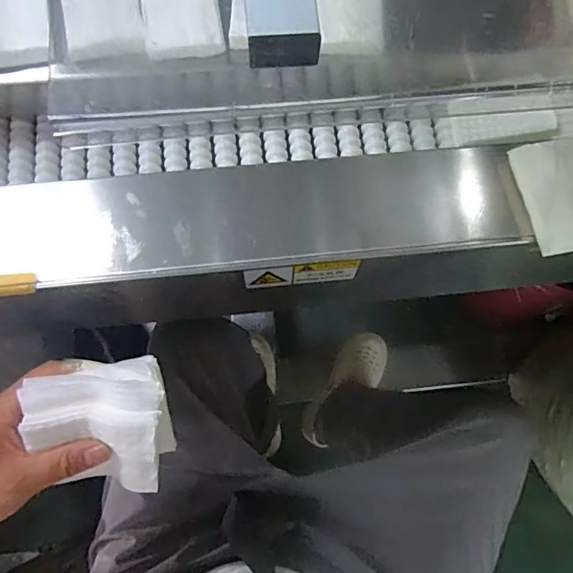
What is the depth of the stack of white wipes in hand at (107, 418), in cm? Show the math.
Opposite edges: (17, 429), (173, 429)
Physical size ≈ 12.0 cm
Size in the image = 173 - 17 = 156 px
Focal length ≈ 490 px
Depth = focal length × physical size / size in the image = 490 × 12.0 / 156 = 37.7 cm
